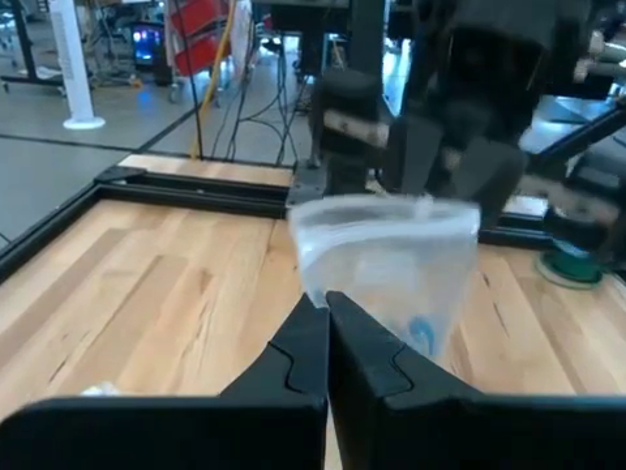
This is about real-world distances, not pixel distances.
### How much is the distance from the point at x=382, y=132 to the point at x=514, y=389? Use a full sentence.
Measured in 3D, the distance from the point at x=382, y=132 to the point at x=514, y=389 is 26.9 cm.

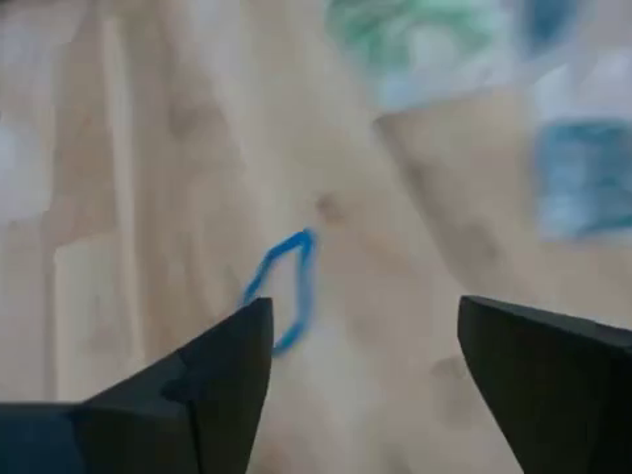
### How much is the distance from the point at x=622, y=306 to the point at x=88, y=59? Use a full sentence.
Measured in 3D, the distance from the point at x=622, y=306 to the point at x=88, y=59 is 43.3 cm.

